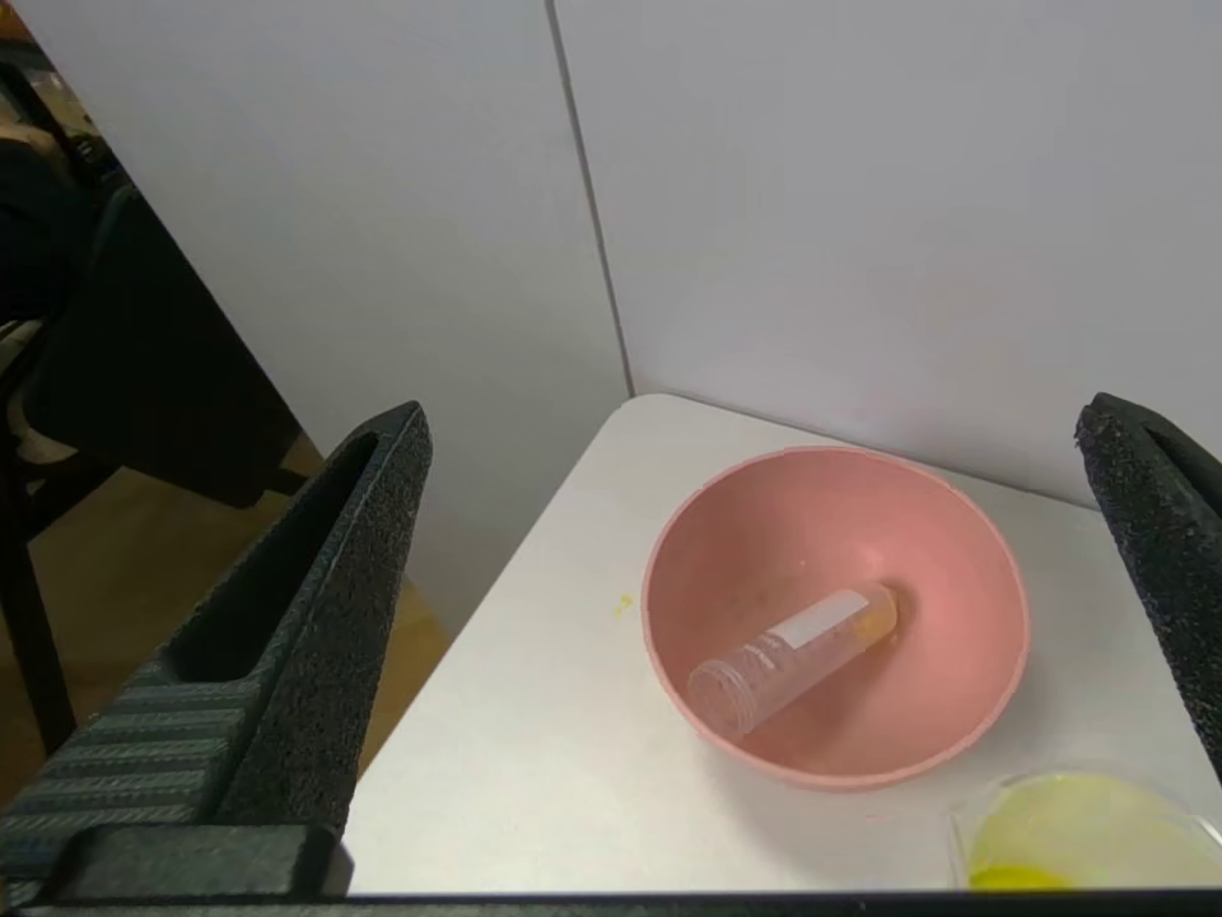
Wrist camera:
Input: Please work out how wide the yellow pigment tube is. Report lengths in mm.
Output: 31
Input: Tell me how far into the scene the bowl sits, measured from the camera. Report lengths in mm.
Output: 299
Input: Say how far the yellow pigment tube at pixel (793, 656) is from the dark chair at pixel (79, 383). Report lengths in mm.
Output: 811
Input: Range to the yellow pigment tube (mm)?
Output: 332
